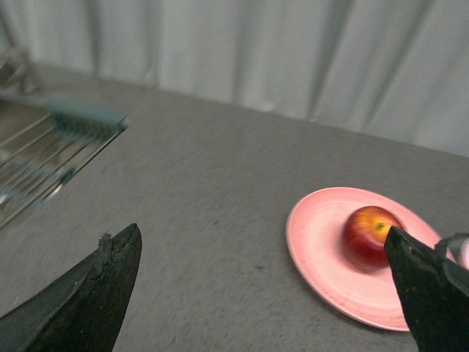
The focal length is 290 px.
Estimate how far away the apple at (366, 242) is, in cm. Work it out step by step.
Real size: about 8.2 cm
Edges: (357, 264), (382, 208)
Size in the image = sqrt((382 - 357)^2 + (264 - 208)^2) = 61 px
Depth = focal length * real size / size in the image = 290 * 8.2 / 61 = 39.0 cm
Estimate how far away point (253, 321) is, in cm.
33.7
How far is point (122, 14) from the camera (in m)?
0.69
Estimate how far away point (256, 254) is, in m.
0.41
